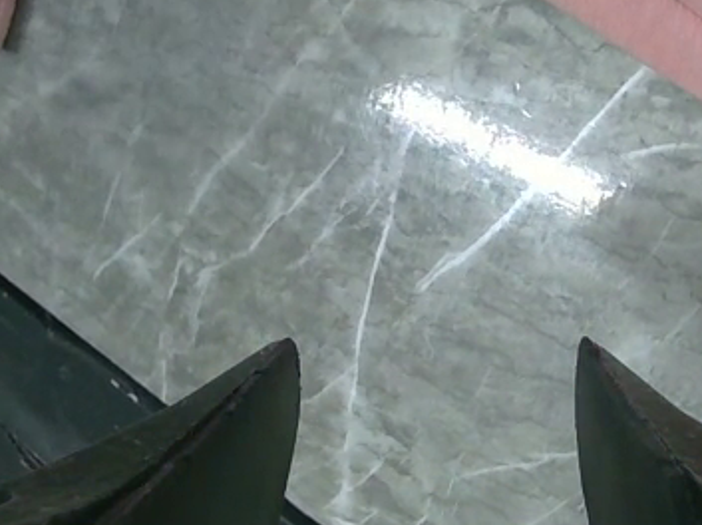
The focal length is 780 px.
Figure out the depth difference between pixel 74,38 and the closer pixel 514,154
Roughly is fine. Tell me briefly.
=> by 10 centimetres
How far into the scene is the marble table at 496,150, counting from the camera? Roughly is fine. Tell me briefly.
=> About 22 centimetres from the camera.
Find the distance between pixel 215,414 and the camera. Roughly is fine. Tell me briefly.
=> Around 11 centimetres.
